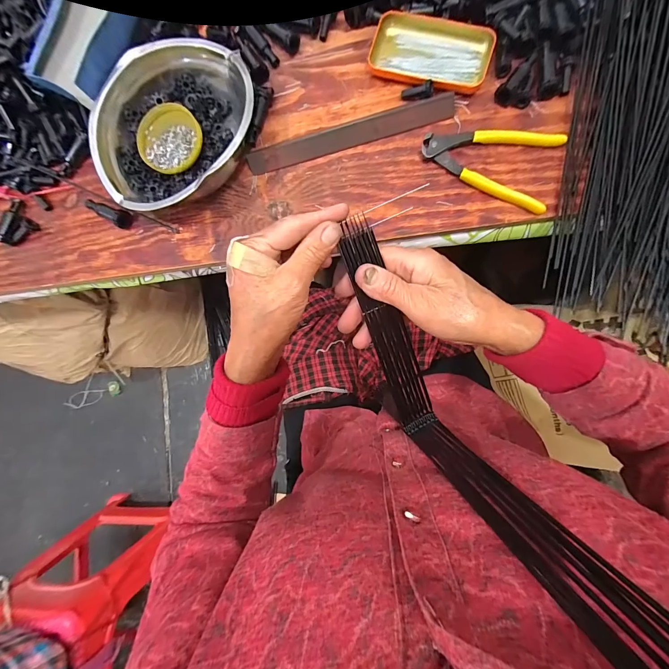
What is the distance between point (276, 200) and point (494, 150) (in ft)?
0.927

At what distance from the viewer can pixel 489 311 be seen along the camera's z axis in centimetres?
23.9

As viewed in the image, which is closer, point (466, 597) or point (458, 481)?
point (466, 597)

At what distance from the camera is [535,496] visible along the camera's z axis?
19.1 cm

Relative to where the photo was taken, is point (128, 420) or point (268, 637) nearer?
point (268, 637)

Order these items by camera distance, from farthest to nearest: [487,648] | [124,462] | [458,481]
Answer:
[124,462], [458,481], [487,648]

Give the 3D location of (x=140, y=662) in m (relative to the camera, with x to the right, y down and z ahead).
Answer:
(-0.118, 0.200, 0.195)

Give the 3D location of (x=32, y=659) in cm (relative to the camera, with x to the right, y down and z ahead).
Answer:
(-58.8, 63.3, 62.4)

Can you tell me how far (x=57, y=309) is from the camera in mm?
753

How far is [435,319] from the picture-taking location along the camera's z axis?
242mm

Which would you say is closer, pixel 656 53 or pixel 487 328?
pixel 487 328

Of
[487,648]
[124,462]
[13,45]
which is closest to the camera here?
[487,648]

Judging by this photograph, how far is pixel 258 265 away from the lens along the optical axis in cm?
23.8

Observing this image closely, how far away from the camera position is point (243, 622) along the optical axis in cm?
17.5

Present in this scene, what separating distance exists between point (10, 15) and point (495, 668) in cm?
80.2

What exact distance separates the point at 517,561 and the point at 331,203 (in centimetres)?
39.8

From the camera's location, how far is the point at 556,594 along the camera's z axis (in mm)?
135

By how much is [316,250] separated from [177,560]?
0.272 metres

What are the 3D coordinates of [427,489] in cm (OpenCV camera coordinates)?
(6.7, 11.2, 23.3)

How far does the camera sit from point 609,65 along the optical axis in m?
0.371

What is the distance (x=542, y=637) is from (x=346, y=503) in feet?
0.409

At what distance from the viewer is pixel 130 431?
129.5cm

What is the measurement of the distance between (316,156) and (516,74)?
263 millimetres
